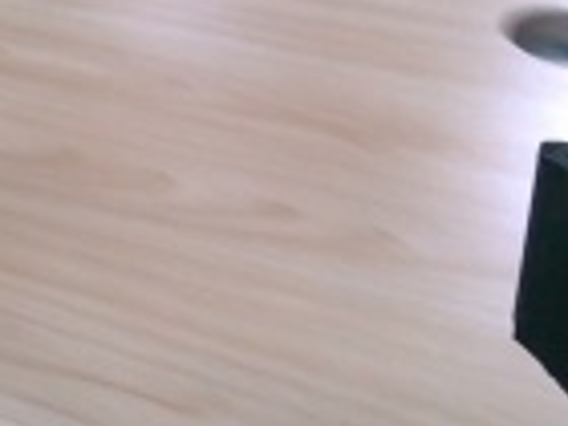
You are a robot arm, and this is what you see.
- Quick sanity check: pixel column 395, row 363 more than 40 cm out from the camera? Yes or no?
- no
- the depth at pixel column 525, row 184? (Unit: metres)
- 0.358 m
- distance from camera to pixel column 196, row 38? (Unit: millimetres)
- 421 mm
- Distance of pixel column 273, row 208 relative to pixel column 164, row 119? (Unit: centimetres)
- 7.0 cm
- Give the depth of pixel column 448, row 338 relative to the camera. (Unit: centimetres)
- 30.0 cm
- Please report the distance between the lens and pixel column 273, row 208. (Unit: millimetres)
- 338 mm
